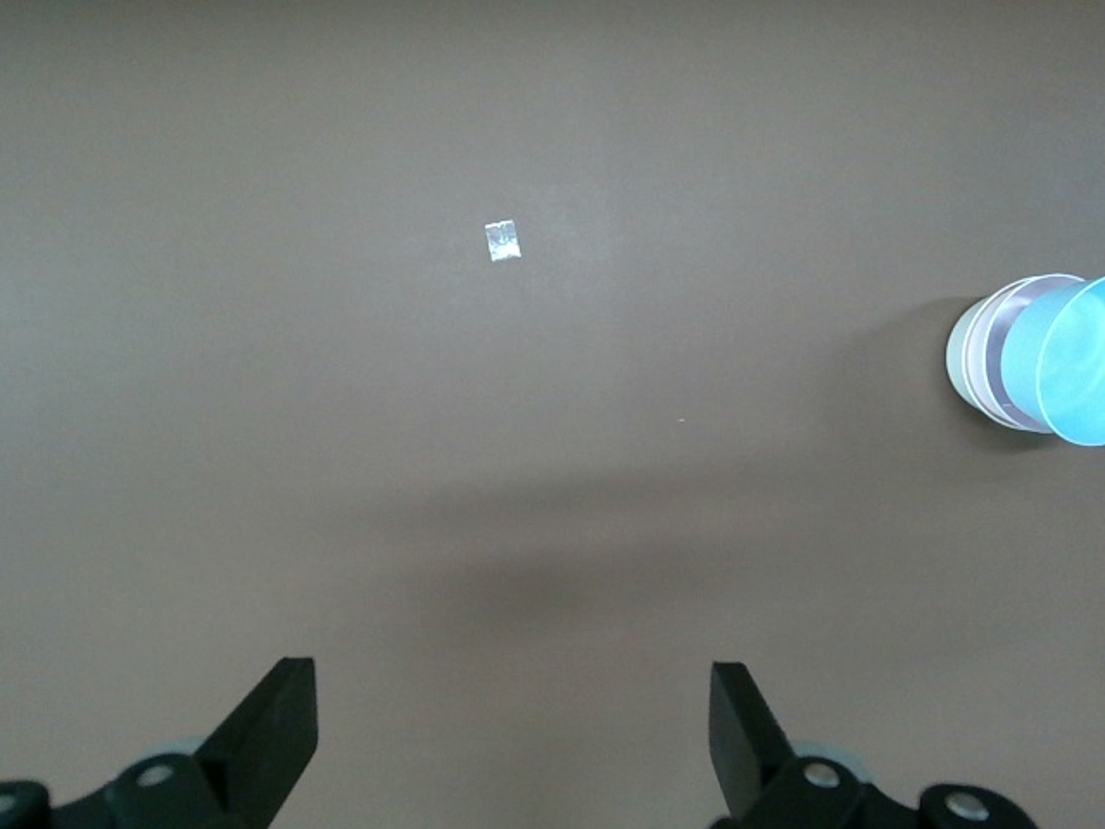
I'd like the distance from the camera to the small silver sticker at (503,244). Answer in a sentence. In camera coordinates, the small silver sticker at (503,244) has a depth of 21.4 in.
